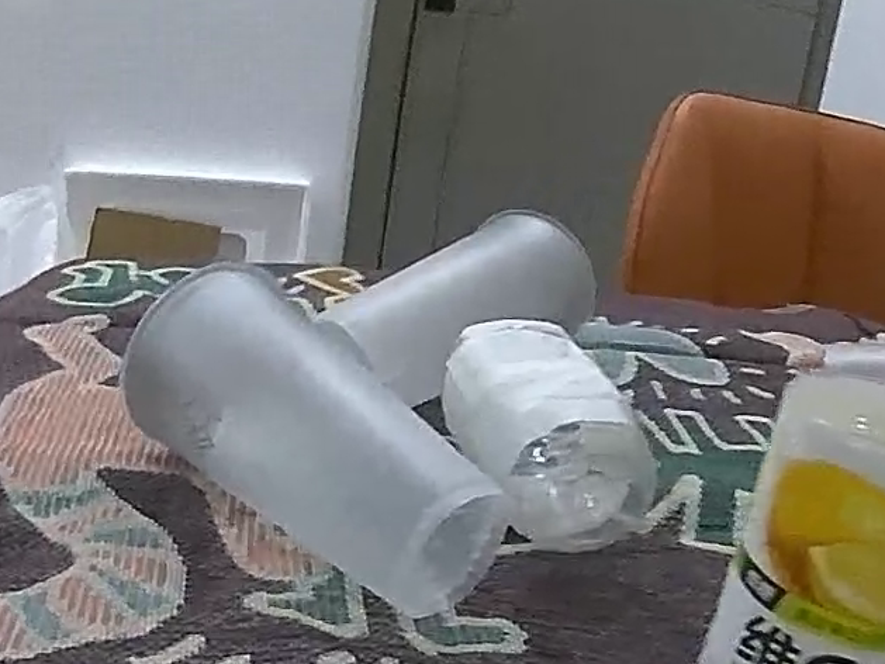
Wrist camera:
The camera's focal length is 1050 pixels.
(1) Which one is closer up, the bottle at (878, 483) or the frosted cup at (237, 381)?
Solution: In the comparison between the bottle at (878, 483) and the frosted cup at (237, 381), the closer to the camera is the bottle.
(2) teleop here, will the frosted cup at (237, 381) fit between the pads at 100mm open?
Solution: Yes.
